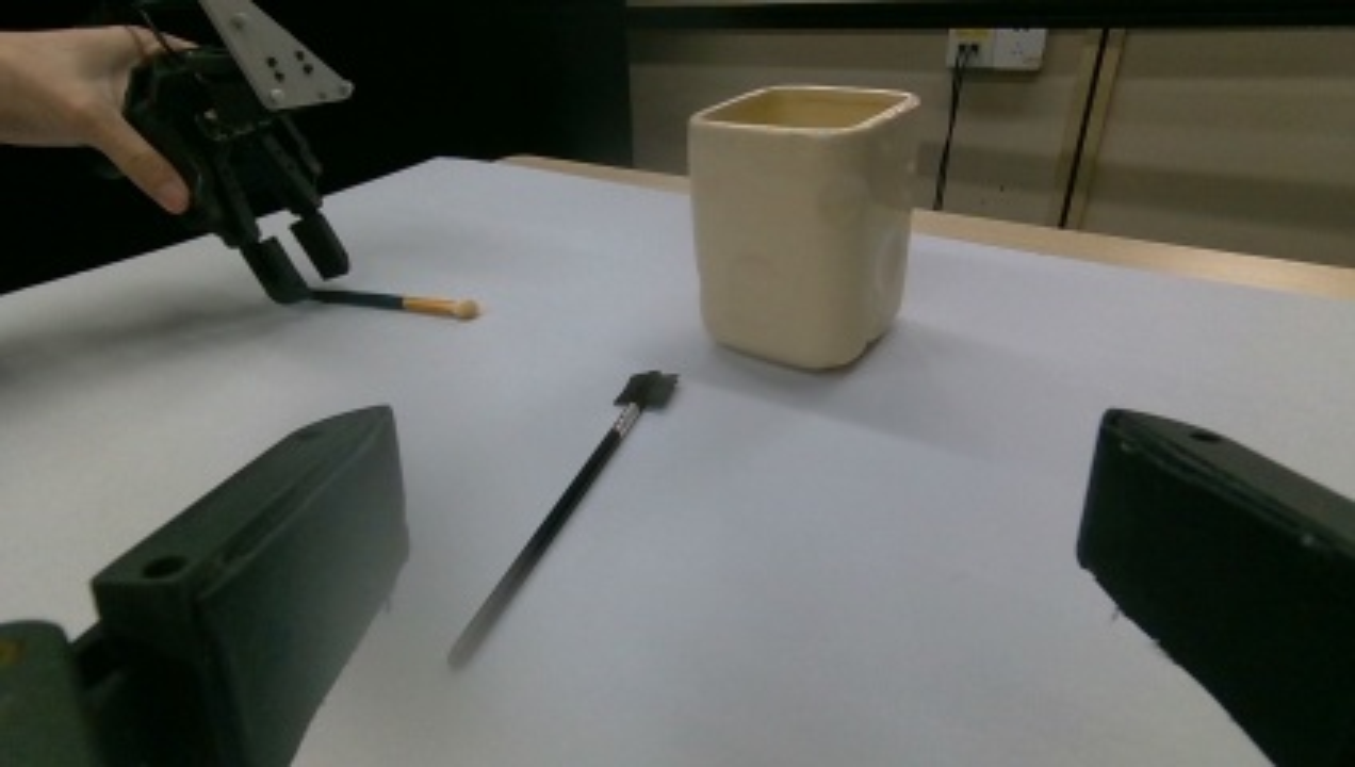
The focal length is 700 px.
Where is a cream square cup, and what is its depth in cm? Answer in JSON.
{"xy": [803, 151], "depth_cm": 26.4}
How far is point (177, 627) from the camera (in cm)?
5.3
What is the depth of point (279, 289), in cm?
40.7
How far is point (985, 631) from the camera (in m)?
0.200
